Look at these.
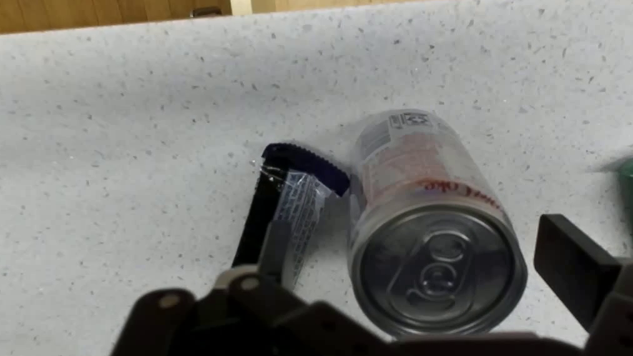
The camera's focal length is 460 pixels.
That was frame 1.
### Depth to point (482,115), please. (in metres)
~0.229 meters.

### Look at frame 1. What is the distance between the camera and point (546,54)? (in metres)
~0.216 meters.

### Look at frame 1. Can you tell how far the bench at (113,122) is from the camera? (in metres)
~0.240 meters.

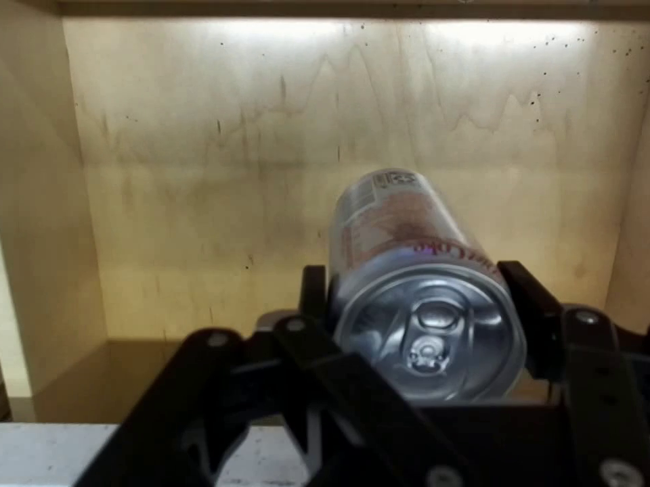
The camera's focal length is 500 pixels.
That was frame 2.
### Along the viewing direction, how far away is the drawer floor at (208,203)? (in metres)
~0.316 meters.

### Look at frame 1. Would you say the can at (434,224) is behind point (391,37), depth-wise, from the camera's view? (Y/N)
N.

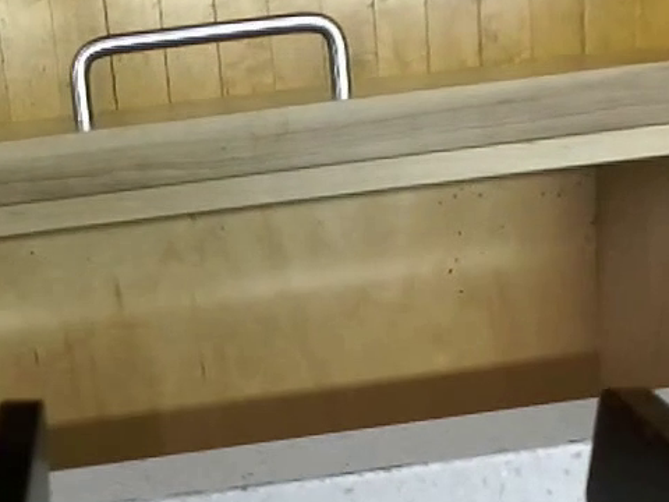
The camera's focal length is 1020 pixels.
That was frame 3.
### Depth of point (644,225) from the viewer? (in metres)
~0.454 meters.

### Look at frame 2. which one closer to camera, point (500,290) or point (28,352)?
Point (500,290).

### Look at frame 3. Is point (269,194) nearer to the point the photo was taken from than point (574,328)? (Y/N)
Y.

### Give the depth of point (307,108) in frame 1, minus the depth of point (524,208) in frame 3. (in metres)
-0.243 meters.

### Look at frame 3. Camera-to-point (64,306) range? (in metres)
~0.428 meters.

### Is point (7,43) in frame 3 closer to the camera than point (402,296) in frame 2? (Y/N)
N.

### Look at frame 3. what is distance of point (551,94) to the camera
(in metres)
~0.354 meters.

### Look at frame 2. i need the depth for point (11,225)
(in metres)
~0.241 meters.

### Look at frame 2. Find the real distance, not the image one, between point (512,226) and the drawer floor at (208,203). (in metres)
~0.193 meters.

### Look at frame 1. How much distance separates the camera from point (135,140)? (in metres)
~0.244 meters.

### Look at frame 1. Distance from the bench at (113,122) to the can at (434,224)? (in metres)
~0.179 meters.

